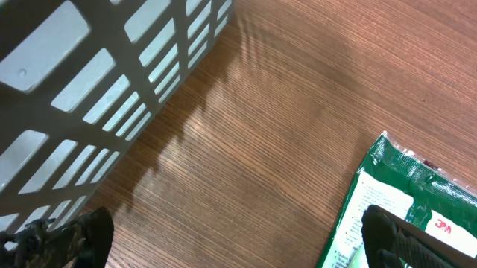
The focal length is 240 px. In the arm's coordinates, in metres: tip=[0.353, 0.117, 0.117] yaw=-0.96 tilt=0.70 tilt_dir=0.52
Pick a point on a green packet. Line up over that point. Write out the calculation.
Green packet: at (398, 182)
Spot straight below the gripper: (226, 205)
Offset right in the image ≈ 0.163 m
Offset up in the image ≈ 0.023 m
Image right, in the arm's axes = (cos(yaw), sin(yaw)) = (cos(-0.96), sin(-0.96)) = (0.574, -0.819)
Image up, in the arm's axes = (-sin(yaw), cos(yaw)) = (0.819, 0.574)
Move = offset right × image right + offset up × image up = 0.163 × (0.574, -0.819) + 0.023 × (0.819, 0.574) = (0.112, -0.120) m
New position = tip + move = (0.353, 0.117) + (0.112, -0.120) = (0.465, -0.003) m
Distance to move = √(0.112² + (-0.120)²) = 0.164 m
Lined up before the move (within 0.02 m)? 0.164 ≥ 0.02, so no
